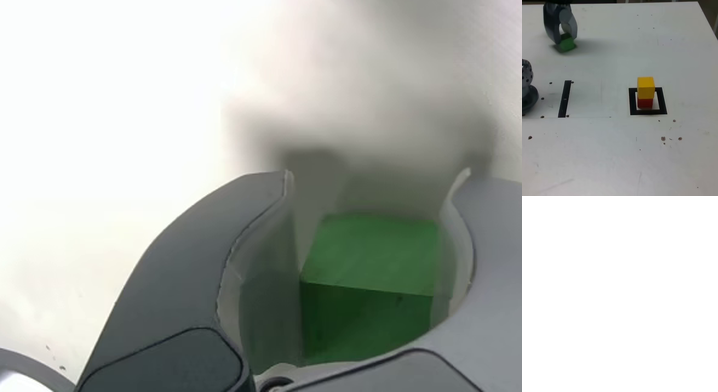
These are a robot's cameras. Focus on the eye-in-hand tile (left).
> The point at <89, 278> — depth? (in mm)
231 millimeters
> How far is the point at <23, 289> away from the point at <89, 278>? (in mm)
46 millimeters
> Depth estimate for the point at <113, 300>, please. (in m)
0.235 meters
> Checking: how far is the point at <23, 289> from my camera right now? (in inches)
9.9 inches
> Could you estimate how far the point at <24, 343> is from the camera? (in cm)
28.3 centimeters
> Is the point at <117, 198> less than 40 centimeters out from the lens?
yes
